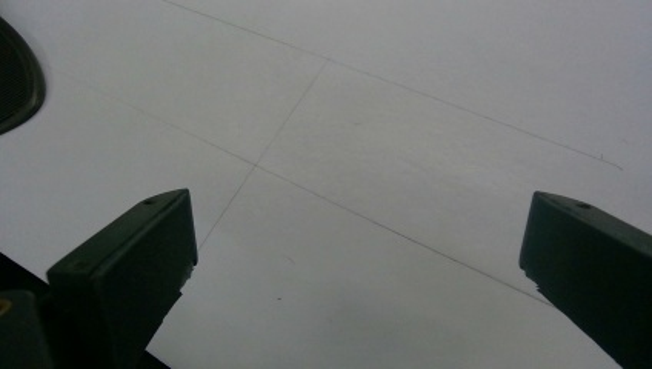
In camera coordinates, the point at [512, 99] has a depth of 21 centimeters.
The distance from the camera to the point at [371, 65] is 23 centimeters.
A string stretched from the point at [414, 86] to the point at [200, 189] would measure 15 centimeters.
The estimated distance from the point at [529, 295] to the point at [437, 146] is 9 centimeters.
